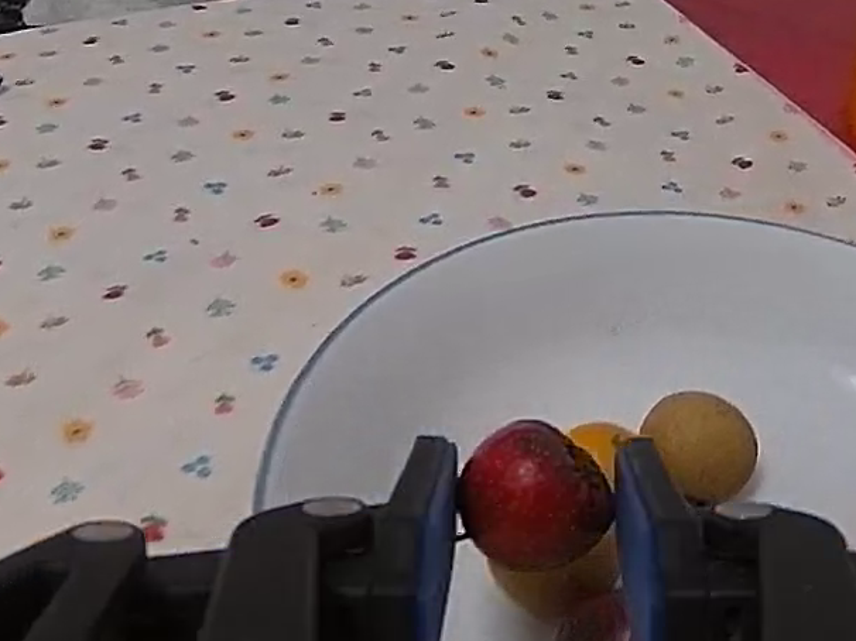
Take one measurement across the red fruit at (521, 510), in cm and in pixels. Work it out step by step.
True span ≈ 2.0 cm
Edge pixels: (485, 553), (578, 447)
Apparent span = √((578 − 485)² + (553 − 447)²) = 141 px
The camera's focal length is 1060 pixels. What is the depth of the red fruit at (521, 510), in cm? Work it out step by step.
Distance from the camera = focal length × true span / apparent span = 1060 × 2.0 / 141 = 15.0 cm
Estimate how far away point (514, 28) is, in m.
0.460
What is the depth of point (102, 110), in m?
0.365
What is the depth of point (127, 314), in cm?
27.7
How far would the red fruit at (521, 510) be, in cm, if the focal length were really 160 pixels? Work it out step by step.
Distance from the camera = focal length × true span / apparent span = 160 × 2.0 / 141 = 2.3 cm
